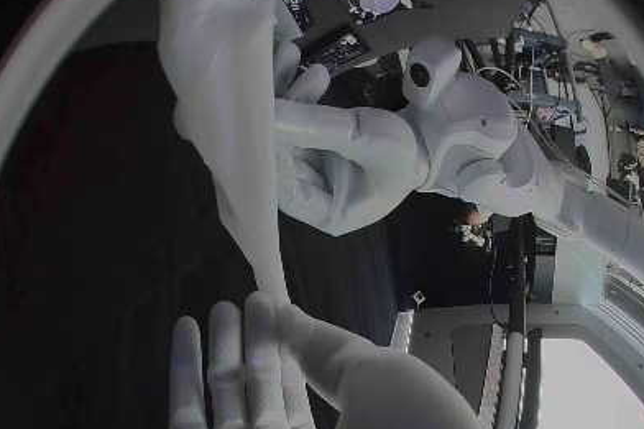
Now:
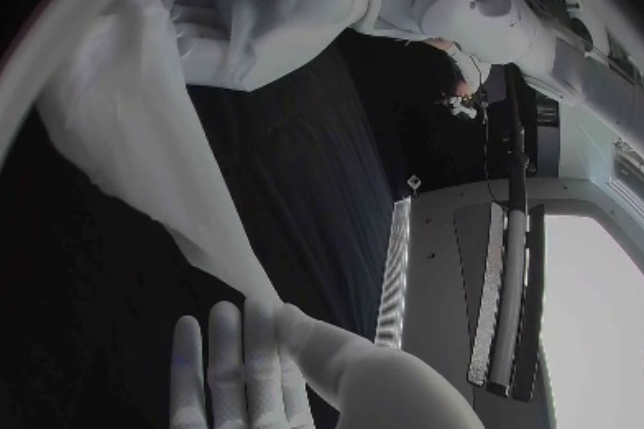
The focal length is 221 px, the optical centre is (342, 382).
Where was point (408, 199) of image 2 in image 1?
[411, 312]
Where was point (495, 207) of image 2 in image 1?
[496, 328]
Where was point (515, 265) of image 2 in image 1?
[511, 383]
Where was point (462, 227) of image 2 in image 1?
[459, 346]
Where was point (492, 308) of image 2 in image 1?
[487, 423]
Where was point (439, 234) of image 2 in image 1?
[436, 349]
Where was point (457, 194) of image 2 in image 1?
[457, 314]
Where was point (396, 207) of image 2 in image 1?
[399, 317]
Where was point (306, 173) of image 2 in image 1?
[325, 266]
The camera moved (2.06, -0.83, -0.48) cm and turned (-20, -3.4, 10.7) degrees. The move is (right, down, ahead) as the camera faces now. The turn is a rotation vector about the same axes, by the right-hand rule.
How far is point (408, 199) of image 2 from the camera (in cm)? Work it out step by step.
Same point in image 1: (411, 312)
Lens distortion: too large to triangulate
Estimated depth ≈ 257.4 cm
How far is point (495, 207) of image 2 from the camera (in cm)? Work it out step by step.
Same point in image 1: (496, 328)
Lens distortion: too large to triangulate
Estimated depth ≈ 39.1 cm
